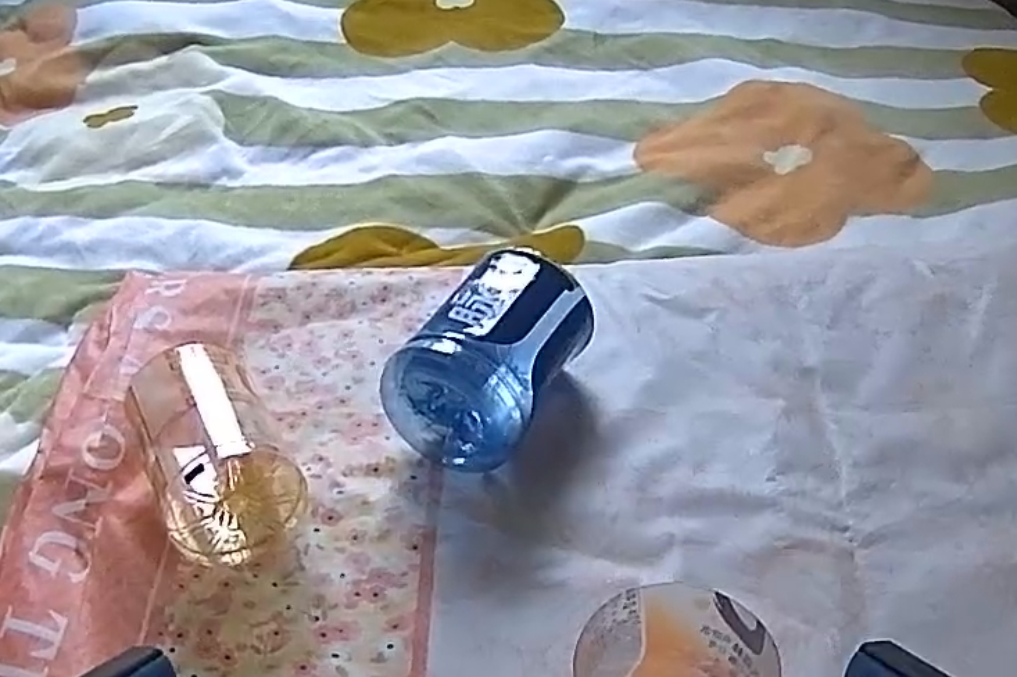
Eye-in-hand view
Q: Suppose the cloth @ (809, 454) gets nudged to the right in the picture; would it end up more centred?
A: No.
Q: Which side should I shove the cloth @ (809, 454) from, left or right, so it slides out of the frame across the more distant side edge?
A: Right.
